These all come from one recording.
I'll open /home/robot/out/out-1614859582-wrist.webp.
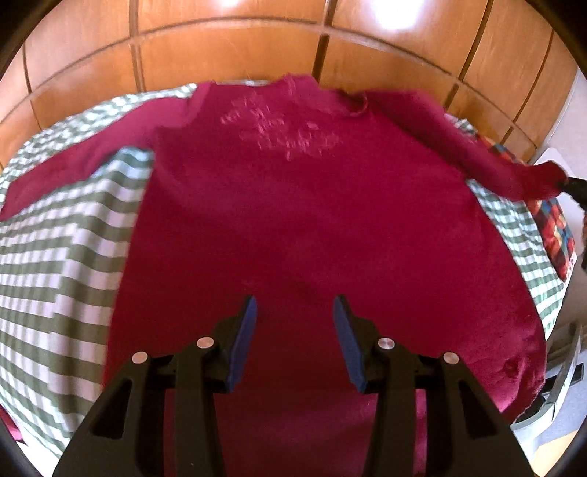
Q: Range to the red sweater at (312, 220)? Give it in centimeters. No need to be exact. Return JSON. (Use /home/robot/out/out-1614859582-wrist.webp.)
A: {"answer_cm": 19}
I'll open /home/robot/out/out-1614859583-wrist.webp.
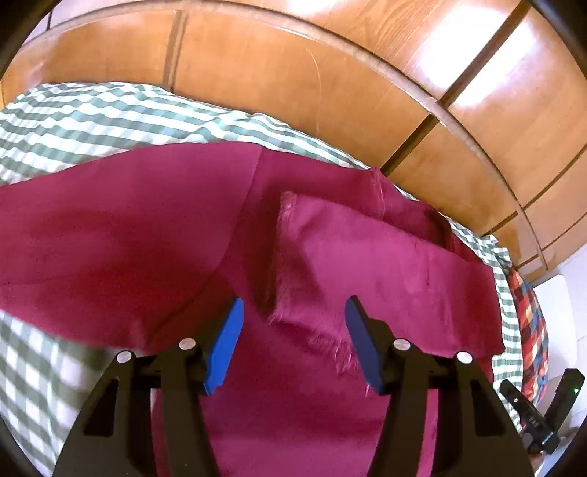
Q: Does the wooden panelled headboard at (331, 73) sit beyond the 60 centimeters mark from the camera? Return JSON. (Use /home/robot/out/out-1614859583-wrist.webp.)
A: {"answer": false}
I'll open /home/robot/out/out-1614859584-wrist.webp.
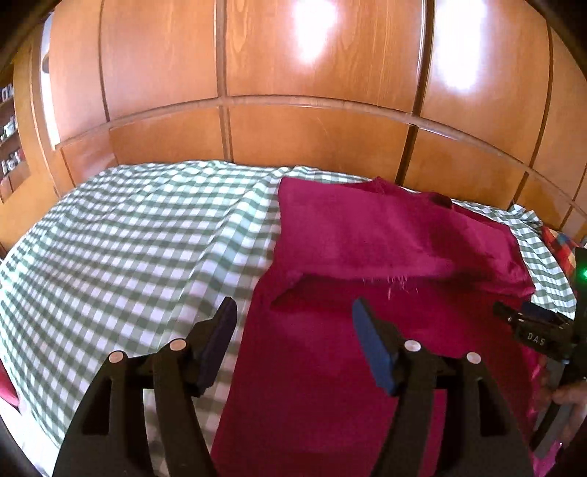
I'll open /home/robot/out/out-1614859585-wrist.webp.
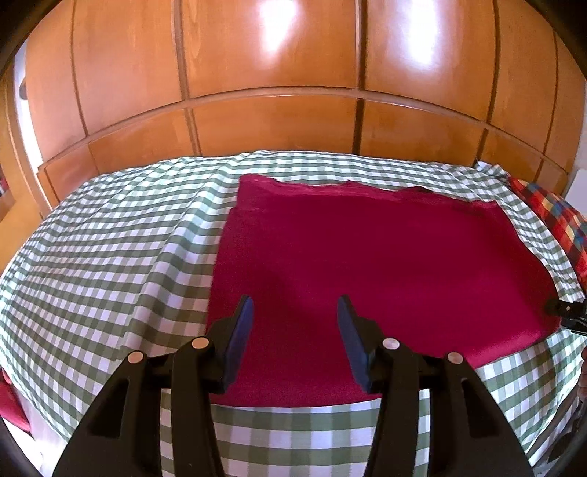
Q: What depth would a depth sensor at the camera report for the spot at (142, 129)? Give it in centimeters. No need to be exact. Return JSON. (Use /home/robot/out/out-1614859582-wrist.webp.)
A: {"answer_cm": 21}
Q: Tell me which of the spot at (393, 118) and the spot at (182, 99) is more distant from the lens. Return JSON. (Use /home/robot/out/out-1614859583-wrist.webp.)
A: {"answer": "spot at (393, 118)"}
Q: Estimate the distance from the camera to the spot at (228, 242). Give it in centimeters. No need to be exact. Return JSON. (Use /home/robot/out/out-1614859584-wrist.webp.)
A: {"answer_cm": 27}
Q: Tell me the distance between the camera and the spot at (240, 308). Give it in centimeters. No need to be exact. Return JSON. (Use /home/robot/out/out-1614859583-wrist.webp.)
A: {"answer_cm": 11}
